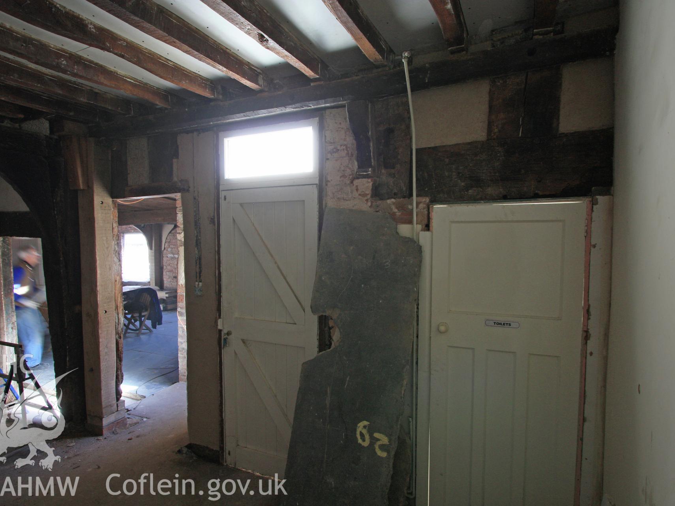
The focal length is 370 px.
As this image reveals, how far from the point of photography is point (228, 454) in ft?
9.80

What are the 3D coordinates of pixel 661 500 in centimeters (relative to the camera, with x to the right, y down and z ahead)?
(93, 71, 106)

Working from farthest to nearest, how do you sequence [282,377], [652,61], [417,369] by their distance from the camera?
1. [282,377]
2. [417,369]
3. [652,61]

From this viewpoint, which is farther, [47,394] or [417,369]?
[47,394]

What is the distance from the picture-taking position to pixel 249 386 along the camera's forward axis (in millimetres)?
2892

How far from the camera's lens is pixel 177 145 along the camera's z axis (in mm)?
3079

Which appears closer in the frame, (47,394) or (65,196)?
(65,196)

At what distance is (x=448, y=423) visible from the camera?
2.16 m

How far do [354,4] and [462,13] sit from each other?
578 millimetres

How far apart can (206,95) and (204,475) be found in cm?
283

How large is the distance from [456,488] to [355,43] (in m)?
2.62

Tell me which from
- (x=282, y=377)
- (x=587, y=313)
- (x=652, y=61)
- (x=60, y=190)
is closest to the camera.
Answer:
(x=652, y=61)

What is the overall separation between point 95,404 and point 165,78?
118 inches

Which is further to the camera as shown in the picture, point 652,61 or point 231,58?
point 231,58

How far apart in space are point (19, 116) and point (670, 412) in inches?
168

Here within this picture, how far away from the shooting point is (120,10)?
5.33 ft

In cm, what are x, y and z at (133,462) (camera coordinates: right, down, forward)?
(-166, 171, 303)

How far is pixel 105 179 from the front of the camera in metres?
3.42

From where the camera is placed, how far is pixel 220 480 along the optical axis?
281 cm

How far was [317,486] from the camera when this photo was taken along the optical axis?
7.10 feet

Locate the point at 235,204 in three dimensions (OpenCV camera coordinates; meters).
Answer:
(-0.78, -0.37, 2.85)

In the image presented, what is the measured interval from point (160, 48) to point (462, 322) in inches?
91.8

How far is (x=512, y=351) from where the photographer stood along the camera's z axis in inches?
79.6
